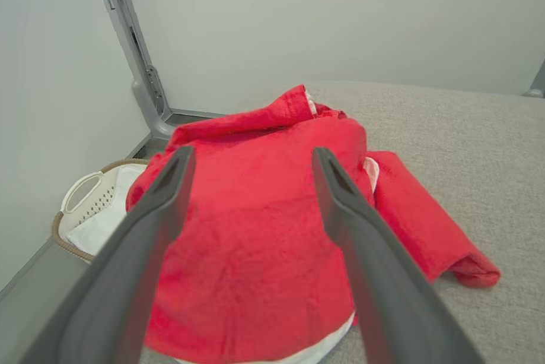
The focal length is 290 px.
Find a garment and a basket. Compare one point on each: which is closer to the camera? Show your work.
Garment: at (255, 234), depth: about 17.2 cm
Basket: at (93, 206), depth: about 64.1 cm
Depths: 17.2 < 64.1
Answer: garment
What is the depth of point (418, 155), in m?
0.288
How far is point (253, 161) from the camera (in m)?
0.214
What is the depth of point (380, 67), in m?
0.672
